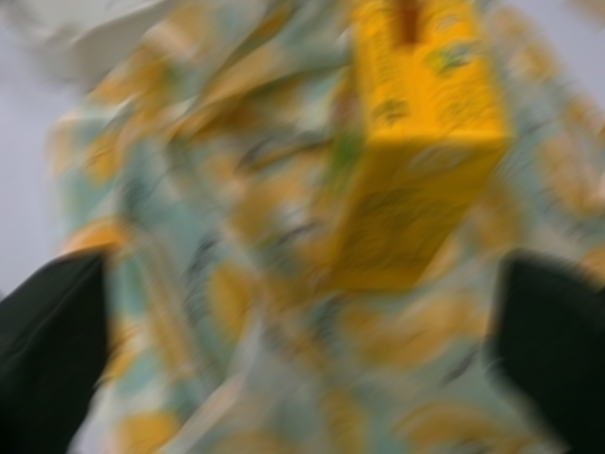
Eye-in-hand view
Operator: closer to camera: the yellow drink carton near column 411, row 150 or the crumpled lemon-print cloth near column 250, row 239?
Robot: yellow drink carton
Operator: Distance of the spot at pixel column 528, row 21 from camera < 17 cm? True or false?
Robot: false
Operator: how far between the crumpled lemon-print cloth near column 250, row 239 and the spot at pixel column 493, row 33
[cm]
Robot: 18.3
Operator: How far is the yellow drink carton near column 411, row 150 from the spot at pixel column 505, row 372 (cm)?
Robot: 7.2
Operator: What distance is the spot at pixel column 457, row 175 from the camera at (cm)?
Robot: 16.0
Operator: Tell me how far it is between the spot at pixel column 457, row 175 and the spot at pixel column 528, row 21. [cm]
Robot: 24.9
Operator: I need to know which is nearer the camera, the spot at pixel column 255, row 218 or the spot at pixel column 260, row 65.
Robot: spot at pixel column 255, row 218
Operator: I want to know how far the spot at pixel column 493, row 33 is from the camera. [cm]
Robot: 28.1
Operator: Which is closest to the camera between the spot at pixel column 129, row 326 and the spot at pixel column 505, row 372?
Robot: spot at pixel column 505, row 372
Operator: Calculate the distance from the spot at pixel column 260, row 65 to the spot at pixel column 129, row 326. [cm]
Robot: 13.4
